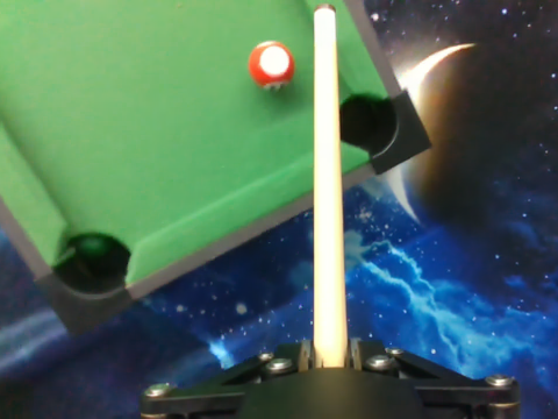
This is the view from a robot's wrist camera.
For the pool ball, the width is 2.4 cm.
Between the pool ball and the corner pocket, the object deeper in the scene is the corner pocket.
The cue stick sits 18.7 cm from the camera.
